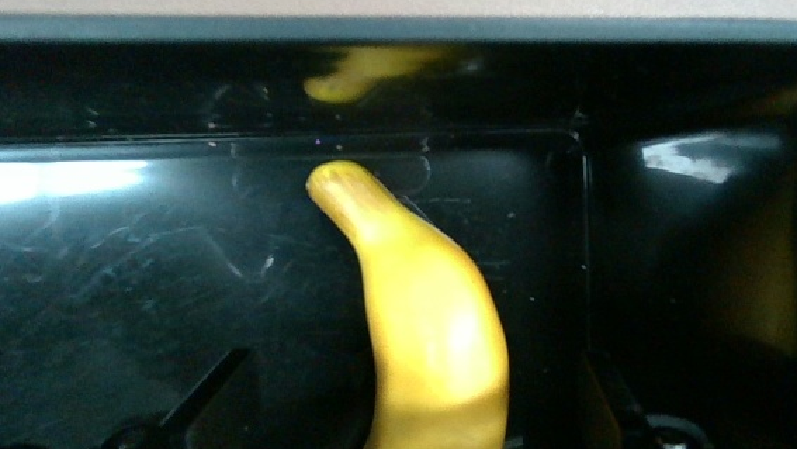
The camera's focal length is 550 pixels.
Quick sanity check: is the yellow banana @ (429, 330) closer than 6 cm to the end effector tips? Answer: Yes
